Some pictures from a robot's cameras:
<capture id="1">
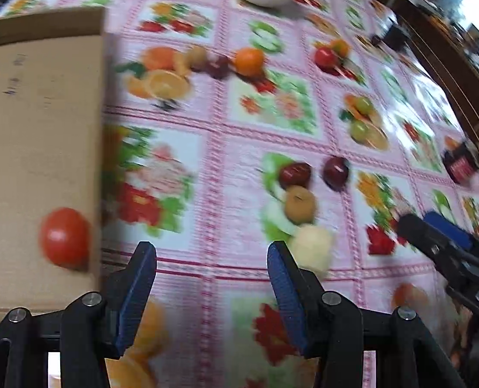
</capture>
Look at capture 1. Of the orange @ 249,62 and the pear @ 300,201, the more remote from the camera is the orange.
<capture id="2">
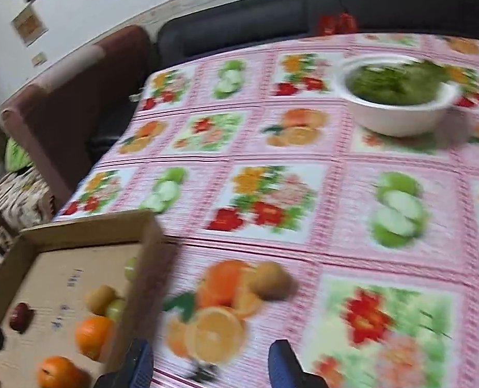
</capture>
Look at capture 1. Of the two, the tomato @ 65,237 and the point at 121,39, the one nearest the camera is the tomato @ 65,237.
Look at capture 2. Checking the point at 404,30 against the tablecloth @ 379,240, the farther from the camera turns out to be the point at 404,30.
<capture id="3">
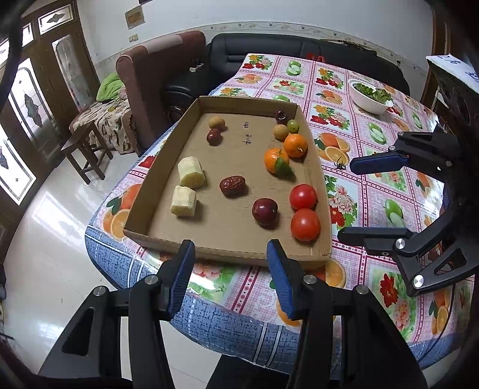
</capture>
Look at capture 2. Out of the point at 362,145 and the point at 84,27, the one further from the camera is the point at 84,27.
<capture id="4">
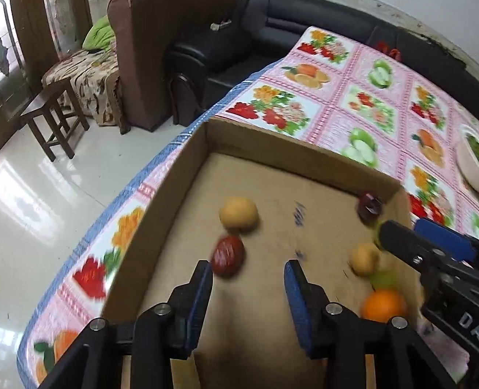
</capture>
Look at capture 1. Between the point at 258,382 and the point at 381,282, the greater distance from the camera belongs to the point at 381,282.
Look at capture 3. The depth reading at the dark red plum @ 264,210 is 18.7 cm.
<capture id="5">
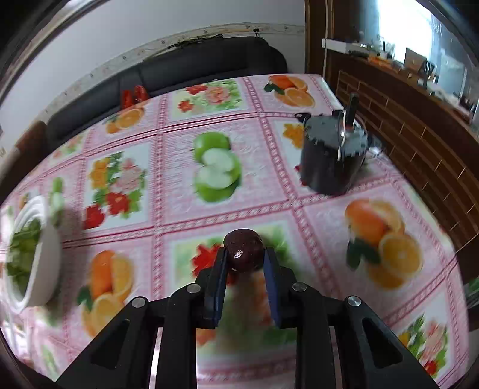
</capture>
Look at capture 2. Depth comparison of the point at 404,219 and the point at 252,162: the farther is the point at 252,162.
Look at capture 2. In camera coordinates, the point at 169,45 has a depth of 150.9 cm.
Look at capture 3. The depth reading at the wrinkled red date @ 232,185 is 21.5 cm.
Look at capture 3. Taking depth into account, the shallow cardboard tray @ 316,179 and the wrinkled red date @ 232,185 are 10.4 cm apart.
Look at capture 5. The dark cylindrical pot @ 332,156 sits 12.0 cm from the camera.
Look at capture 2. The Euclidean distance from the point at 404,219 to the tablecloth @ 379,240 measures 3.1 cm.
